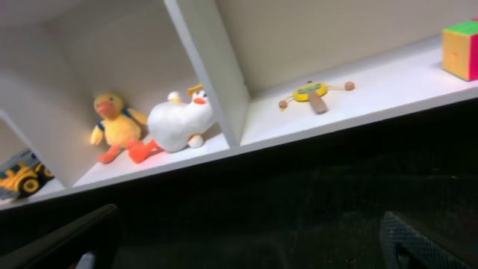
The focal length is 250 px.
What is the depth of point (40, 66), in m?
0.41
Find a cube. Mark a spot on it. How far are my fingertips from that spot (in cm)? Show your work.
Where the fingertips would meet: pixel (238, 212), depth ≈ 9.9 cm
Cube: pixel (460, 34), depth ≈ 25.7 cm
Forward = object depth − fingertip depth = 25.7 − 9.9 = 15.8 cm
Right of the fingertips ≈ 23.5 cm
Down from the fingertips ≈ -13.8 cm
Distance = √(forward² + right² + down²) = √(15.8² + 23.5² + (-13.8)²) = 31.5 cm
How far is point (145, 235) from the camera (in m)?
0.38
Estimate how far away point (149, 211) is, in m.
0.43
